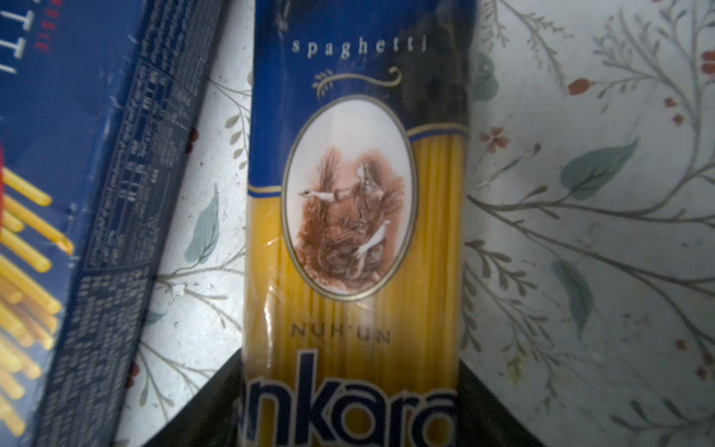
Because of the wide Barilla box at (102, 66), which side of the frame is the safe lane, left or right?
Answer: right
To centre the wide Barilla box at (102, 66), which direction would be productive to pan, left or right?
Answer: left
